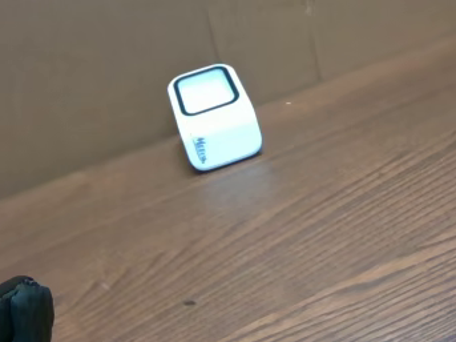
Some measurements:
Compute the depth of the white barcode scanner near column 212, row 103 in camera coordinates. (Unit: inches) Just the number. 20.2
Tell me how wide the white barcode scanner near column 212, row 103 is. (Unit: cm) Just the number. 8.7
